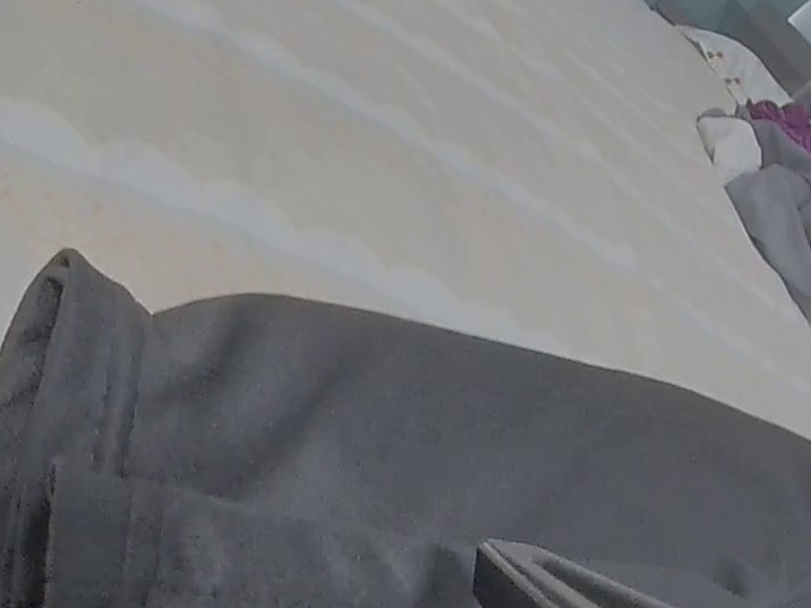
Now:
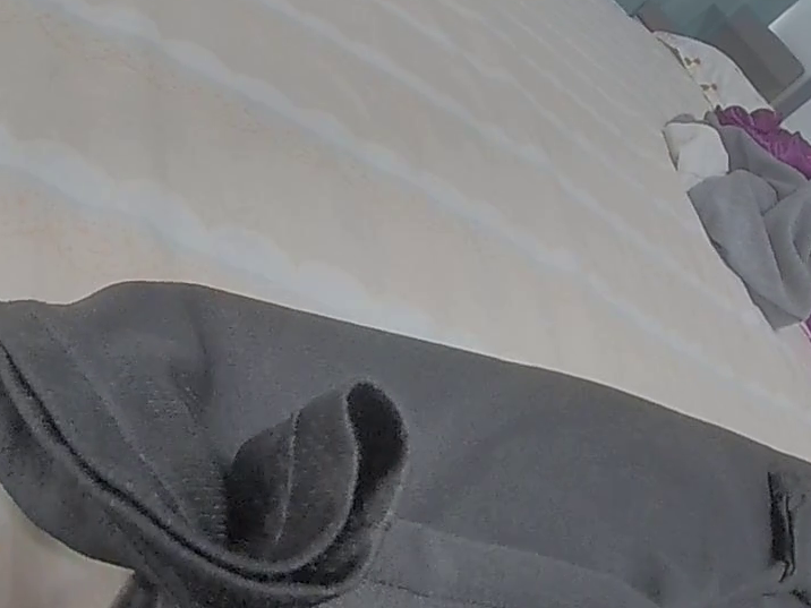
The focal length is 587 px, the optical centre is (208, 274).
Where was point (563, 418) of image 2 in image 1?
[645, 425]
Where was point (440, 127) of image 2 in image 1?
[501, 124]
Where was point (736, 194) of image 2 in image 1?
[773, 188]
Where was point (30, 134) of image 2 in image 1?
[104, 129]
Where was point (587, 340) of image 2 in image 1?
[654, 342]
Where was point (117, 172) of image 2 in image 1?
[198, 171]
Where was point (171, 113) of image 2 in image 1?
[247, 108]
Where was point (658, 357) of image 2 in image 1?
[716, 358]
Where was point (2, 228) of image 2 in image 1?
[84, 233]
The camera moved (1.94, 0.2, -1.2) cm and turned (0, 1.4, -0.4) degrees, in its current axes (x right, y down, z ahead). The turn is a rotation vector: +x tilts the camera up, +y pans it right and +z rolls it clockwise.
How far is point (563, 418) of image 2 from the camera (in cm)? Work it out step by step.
Same point in image 1: (645, 425)
Lens distortion: too large to triangulate
Estimated depth ≈ 18.1 cm
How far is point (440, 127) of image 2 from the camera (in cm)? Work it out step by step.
Same point in image 1: (501, 124)
Lens distortion: too large to triangulate
Estimated depth ≈ 26.6 cm
